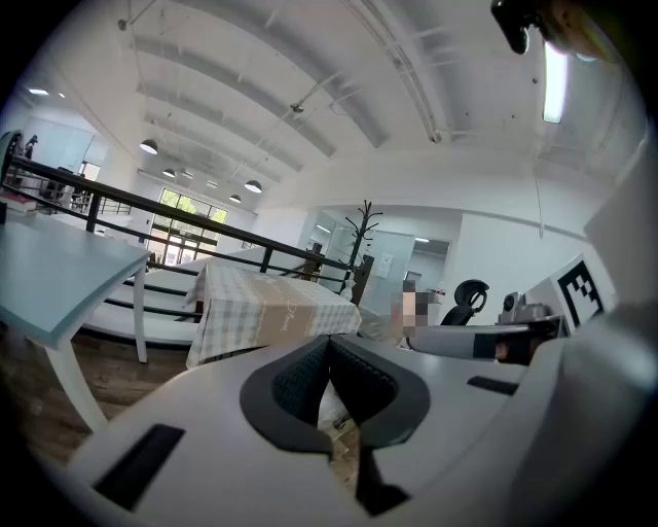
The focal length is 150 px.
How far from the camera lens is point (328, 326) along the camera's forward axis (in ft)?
3.291

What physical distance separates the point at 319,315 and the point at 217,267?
742mm

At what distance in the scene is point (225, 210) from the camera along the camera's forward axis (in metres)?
5.803

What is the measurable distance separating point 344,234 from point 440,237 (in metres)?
2.998

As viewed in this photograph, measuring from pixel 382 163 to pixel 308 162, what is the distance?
98.37 inches

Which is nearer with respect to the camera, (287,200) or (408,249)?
(408,249)

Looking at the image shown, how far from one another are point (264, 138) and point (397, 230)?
445.5 cm

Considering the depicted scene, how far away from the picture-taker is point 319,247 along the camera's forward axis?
341.1 cm

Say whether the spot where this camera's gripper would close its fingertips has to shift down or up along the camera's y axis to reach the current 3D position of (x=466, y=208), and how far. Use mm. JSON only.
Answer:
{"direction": "up", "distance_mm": 758}

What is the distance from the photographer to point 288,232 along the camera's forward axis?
14.946 feet

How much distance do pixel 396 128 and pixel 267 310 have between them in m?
3.400

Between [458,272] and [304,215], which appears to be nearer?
[458,272]

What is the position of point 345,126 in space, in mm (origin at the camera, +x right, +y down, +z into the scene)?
(393, -2754, 2543)

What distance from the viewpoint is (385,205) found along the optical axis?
2537mm

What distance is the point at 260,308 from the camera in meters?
0.652

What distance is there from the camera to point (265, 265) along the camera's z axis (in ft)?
4.287

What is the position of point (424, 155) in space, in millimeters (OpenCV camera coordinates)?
(1702, -1849, 2135)

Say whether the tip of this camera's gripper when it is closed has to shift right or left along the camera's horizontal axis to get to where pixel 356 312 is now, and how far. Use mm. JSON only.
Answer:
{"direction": "right", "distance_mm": 229}

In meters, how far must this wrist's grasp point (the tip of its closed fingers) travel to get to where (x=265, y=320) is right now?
0.683

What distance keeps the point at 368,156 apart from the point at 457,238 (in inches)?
110.10

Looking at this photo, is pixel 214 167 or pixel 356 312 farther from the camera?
pixel 214 167

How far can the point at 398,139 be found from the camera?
239.1cm

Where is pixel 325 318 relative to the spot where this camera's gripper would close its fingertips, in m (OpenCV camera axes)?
(-0.016, 0.314, 0.856)

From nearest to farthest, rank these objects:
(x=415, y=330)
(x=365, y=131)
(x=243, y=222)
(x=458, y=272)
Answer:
1. (x=415, y=330)
2. (x=458, y=272)
3. (x=365, y=131)
4. (x=243, y=222)

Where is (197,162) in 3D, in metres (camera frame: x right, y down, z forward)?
(-4.816, -3.736, 4.204)

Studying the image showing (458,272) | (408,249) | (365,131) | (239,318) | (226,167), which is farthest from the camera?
(226,167)

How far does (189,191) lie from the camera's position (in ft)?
14.782
